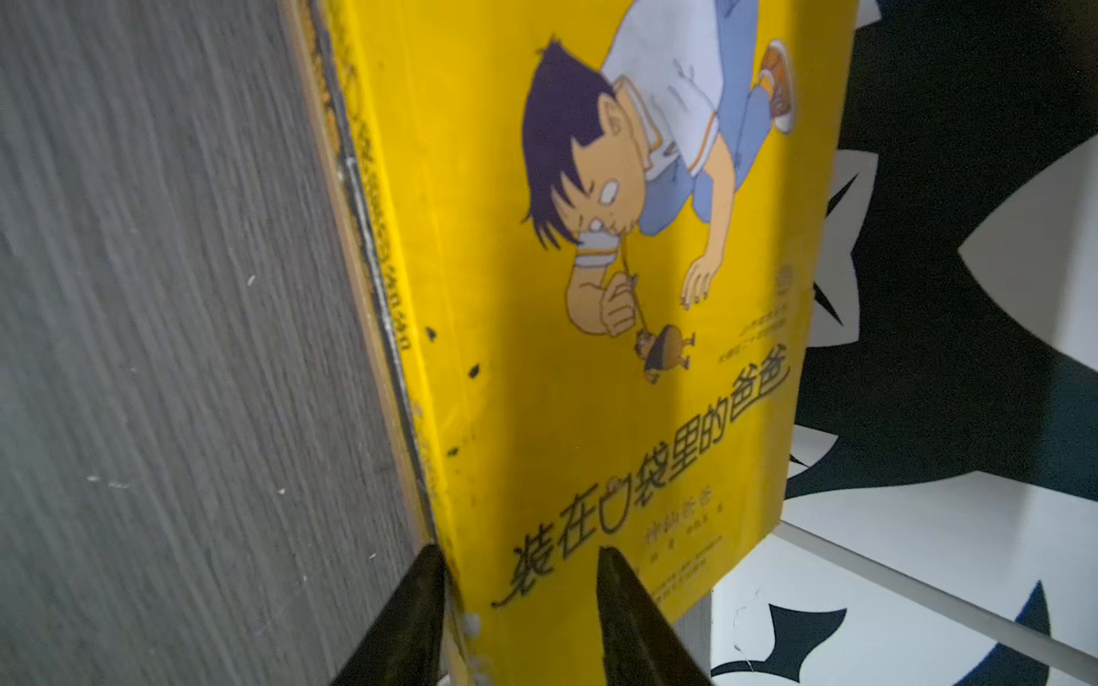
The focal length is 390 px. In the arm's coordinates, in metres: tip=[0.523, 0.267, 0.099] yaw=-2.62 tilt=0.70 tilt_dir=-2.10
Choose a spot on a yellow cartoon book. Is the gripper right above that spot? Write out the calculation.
Yellow cartoon book: pixel (593, 310)
Spot straight below the gripper: (520, 567)
Error right in the image ≈ 0.015 m
Error up in the image ≈ 0.058 m
Image right, in the arm's axes = (cos(yaw), sin(yaw)) = (cos(-2.62), sin(-2.62)) = (-0.867, -0.498)
Image up, in the arm's axes = (-sin(yaw), cos(yaw)) = (0.498, -0.867)
Move = error right × image right + error up × image up = 0.015 × (-0.867, -0.498) + 0.058 × (0.498, -0.867) = (0.016, -0.058) m
New position = tip + move = (0.523, 0.267) + (0.016, -0.058) = (0.539, 0.209) m
Length of the move = √(0.016² + (-0.058)²) = 0.060 m
Lined up (within 0.02 m)? 0.060 ≥ 0.02, so no
